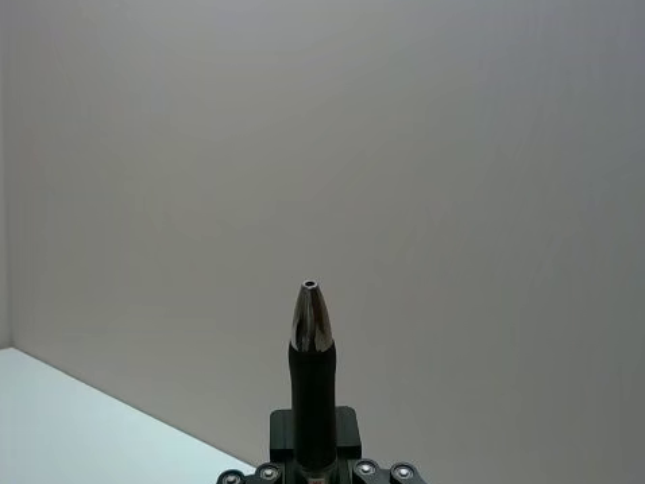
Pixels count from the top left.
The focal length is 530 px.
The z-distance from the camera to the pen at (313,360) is 12.3 cm.
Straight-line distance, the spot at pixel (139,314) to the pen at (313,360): 55.3 cm.
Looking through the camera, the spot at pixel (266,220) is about 50.8 cm away.
